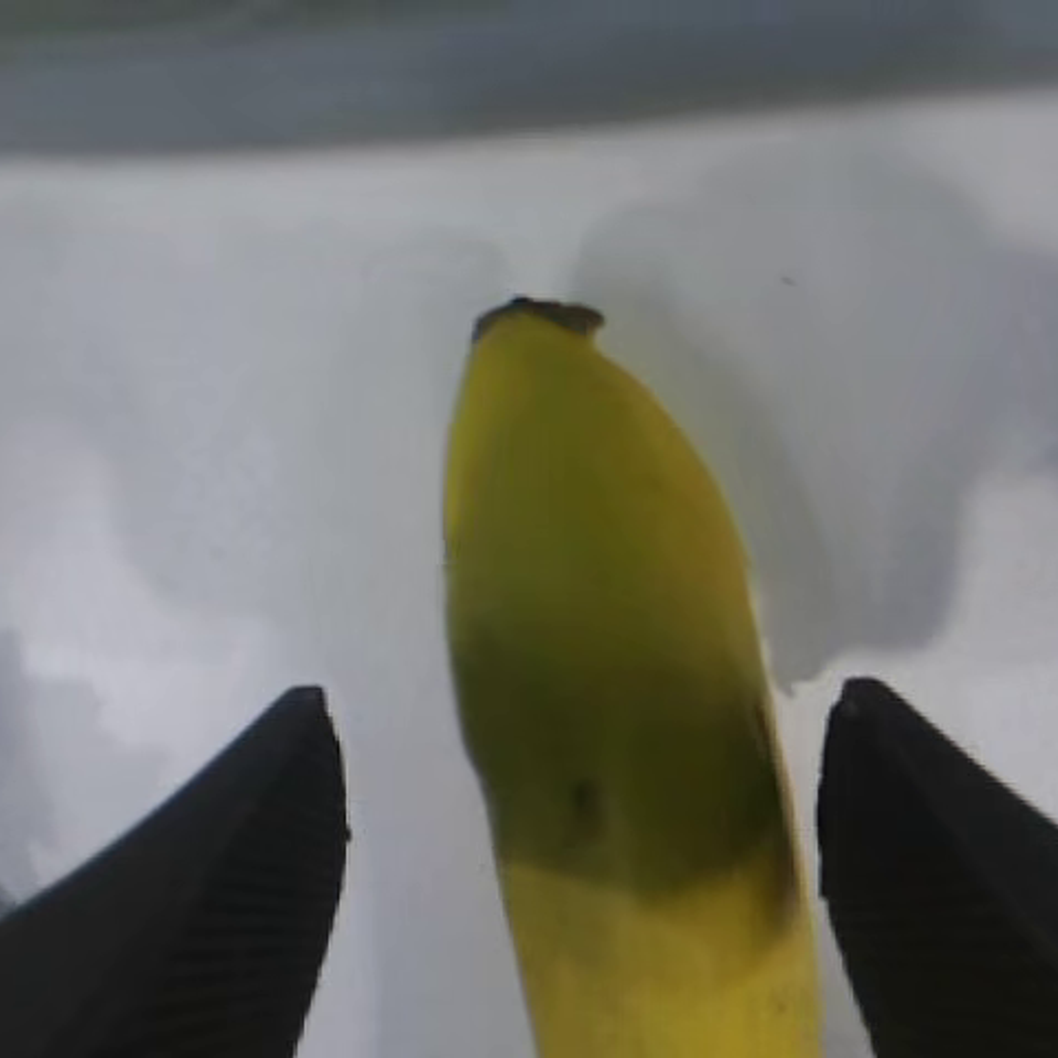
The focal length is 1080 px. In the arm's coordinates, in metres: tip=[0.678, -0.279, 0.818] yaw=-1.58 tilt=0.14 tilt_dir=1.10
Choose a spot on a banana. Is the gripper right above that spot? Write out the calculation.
Banana: pixel (613, 750)
Spot straight below the gripper: (573, 713)
Offset right in the picture ≈ 0.005 m
Offset up in the picture ≈ 0.005 m (measured in the arm's xy plane; from this camera angle, the point appears below the landing spot)
Picture right, in the arm's axes = (cos(yaw), sin(yaw)) = (cos(-1.58), sin(-1.58)) = (-0.009, -1.000)
Picture up, in the arm's axes = (-sin(yaw), cos(yaw)) = (1.000, -0.009)
Move = offset right × picture right + offset up × picture up = 0.005 × (-0.009, -1.000) + 0.005 × (1.000, -0.009) = (0.005, -0.005) m
New position = tip + move = (0.678, -0.279) + (0.005, -0.005) = (0.683, -0.284) m
Length of the move = √(0.005² + (-0.005)²) = 0.007 m
Lined up (within 0.02 m)? 0.007 < 0.02, so yes
